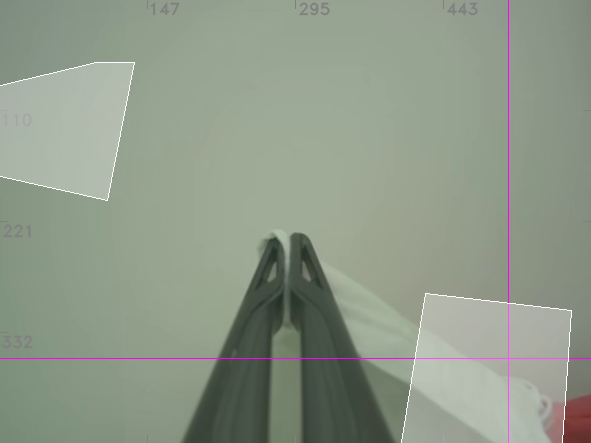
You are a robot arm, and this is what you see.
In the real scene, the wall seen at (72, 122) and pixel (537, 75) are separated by 618mm, point to point.
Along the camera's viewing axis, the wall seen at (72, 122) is 299mm out.
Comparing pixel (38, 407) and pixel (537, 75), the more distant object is pixel (537, 75).
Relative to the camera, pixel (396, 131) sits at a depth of 391mm.
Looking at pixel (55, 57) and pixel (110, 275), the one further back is pixel (55, 57).
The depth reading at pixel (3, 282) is 231mm.
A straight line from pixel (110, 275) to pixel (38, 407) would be 121mm long.
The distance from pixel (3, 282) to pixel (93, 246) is 77mm.
